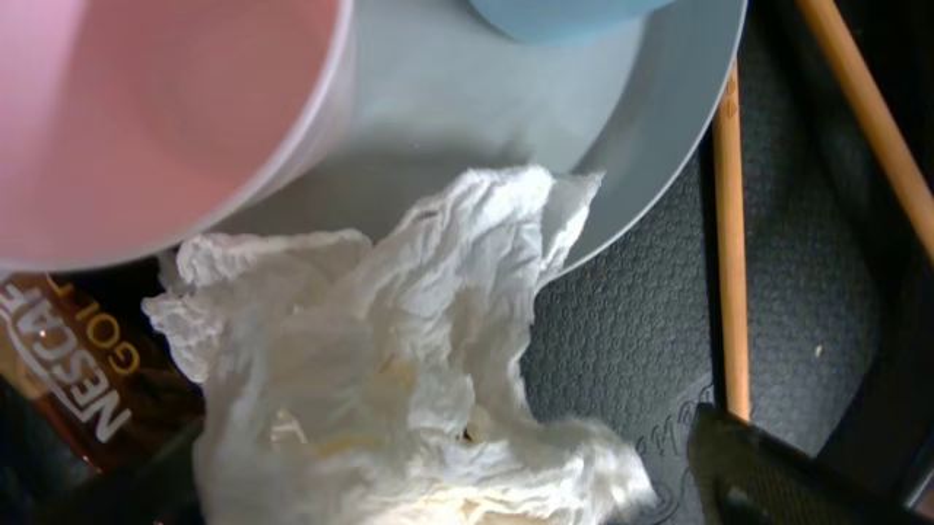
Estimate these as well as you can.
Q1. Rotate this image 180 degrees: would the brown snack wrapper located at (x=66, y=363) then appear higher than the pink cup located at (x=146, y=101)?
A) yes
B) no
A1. A) yes

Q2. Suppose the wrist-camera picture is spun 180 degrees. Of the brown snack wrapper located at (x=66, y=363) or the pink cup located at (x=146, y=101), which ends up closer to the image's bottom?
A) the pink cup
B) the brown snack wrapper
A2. A) the pink cup

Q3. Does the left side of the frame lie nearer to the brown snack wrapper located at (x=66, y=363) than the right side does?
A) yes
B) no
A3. A) yes

